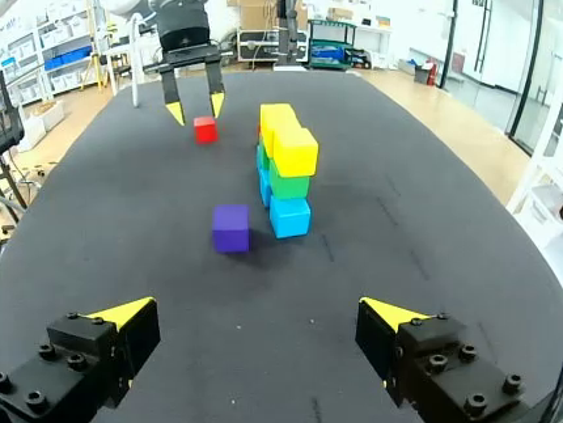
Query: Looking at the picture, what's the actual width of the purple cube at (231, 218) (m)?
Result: 0.030m
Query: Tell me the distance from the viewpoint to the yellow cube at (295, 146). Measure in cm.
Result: 21.3cm
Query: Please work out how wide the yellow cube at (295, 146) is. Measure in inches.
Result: 1.4in
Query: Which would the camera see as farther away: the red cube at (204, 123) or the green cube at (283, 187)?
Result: The red cube
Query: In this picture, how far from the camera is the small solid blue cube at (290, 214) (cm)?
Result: 24.1cm
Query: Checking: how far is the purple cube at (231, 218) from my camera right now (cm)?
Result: 23.4cm
